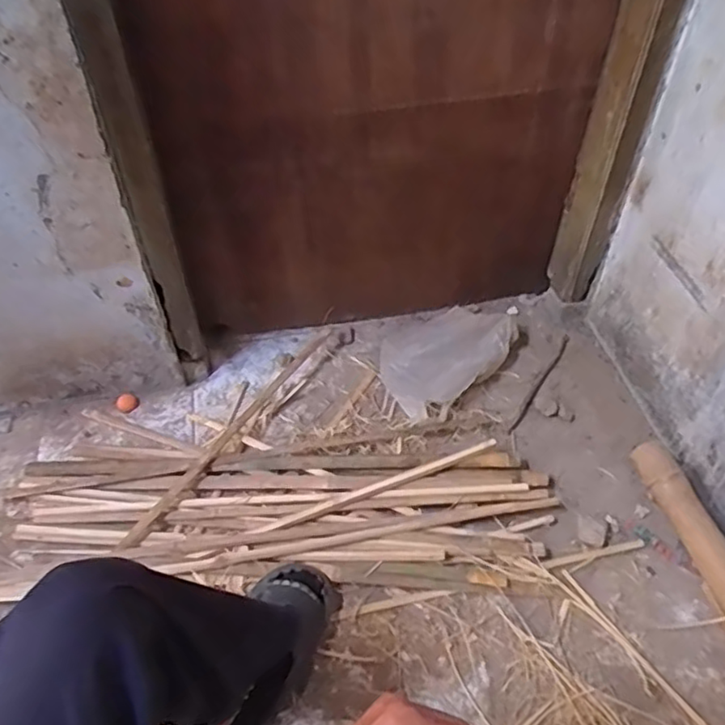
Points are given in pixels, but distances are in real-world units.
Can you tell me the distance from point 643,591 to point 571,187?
0.814 metres

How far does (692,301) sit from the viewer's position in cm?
112.9

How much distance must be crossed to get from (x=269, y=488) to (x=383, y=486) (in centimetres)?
21.8

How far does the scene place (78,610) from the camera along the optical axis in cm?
49.2

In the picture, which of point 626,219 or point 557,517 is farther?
point 626,219

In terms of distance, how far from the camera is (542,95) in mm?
1208

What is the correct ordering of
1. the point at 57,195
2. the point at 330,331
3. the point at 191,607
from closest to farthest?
the point at 191,607
the point at 57,195
the point at 330,331

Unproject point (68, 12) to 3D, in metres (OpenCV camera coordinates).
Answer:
(-0.402, -0.479, 0.872)

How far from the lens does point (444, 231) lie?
1393mm

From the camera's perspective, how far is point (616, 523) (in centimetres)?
115.0

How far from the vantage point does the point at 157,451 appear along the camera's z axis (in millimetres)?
1282

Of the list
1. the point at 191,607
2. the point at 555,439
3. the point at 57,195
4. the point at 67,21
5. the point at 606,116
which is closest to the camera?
the point at 191,607

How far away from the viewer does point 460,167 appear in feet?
4.211

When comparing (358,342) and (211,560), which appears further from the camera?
(358,342)

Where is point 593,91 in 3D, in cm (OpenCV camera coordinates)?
(44.4, -52.2, 122.6)

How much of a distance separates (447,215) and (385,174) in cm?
17.9

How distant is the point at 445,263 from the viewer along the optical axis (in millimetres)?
1461

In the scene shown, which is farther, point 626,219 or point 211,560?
point 626,219

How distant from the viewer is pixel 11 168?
39.75 inches

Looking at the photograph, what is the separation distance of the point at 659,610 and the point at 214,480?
2.651 feet

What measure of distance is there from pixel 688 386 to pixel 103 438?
3.805 ft

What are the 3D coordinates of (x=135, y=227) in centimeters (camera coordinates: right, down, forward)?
(-40.1, -23.8, 112.6)

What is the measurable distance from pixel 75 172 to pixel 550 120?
2.881 ft
